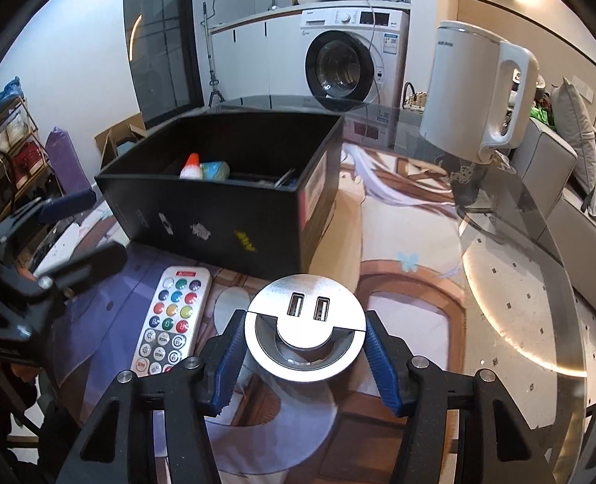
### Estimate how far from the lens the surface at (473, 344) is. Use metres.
It's 0.115 m away.

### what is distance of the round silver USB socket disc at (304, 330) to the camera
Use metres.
Maybe 0.105 m.

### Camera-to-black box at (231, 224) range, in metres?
I'd estimate 0.126 m.

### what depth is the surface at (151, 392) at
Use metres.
Depth: 0.060 m.

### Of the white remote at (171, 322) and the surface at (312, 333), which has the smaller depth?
The surface at (312, 333) is nearer.

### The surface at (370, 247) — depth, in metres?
It's roughly 0.175 m from the lens.

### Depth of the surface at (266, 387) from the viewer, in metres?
I'd estimate 0.110 m.

